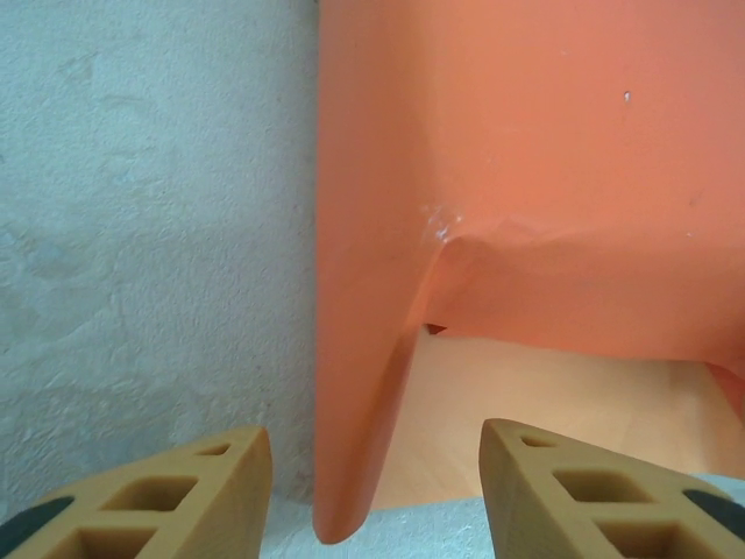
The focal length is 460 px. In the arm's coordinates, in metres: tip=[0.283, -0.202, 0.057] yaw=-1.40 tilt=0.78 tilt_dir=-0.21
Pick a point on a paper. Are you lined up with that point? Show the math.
Paper: at (525, 175)
Where the gripper would land if lowered vertically: (369, 441)
Gap right in the picture ≈ 0.019 m
Gap up in the picture ≈ 0.049 m
Picture right, in the arm's axes = (cos(yaw), sin(yaw)) = (cos(-1.40), sin(-1.40)) = (0.170, -0.985)
Picture up, in the arm's axes = (-sin(yaw), cos(yaw)) = (0.985, 0.170)
Move = gap right × picture right + gap up × picture up = 0.019 × (0.170, -0.985) + 0.049 × (0.985, 0.170) = (0.051, -0.010) m
Target = tip + move = (0.283, -0.202) + (0.051, -0.010) = (0.334, -0.212) m
Distance to move = √(0.051² + (-0.010)²) = 0.052 m
Lined up (within 0.02 m)? 0.052 ≥ 0.02, so no
